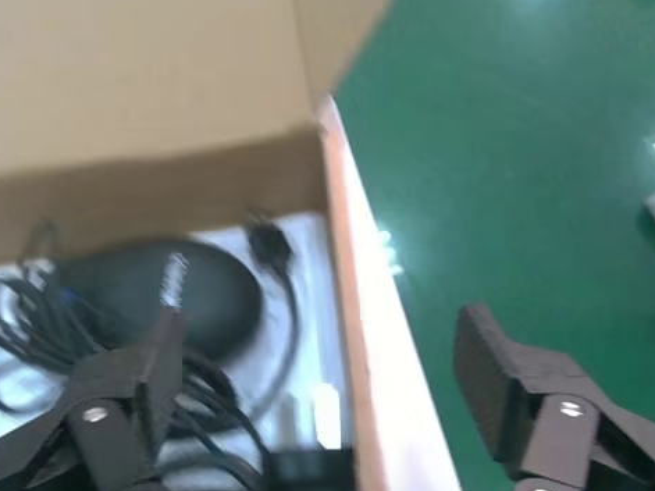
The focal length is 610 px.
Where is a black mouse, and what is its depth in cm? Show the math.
Pixel: (111, 277)
Endpoints: (62, 281), (262, 307)
Size in pixels = sqrt((262 - 62)^2 + (307 - 281)^2) = 202 px
True size ≈ 8.5 cm
Depth = focal length * true size / size in pixels = 610 * 8.5 / 202 = 25.7 cm
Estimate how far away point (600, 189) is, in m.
0.953
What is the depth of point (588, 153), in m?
0.980
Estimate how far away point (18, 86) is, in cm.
26.9
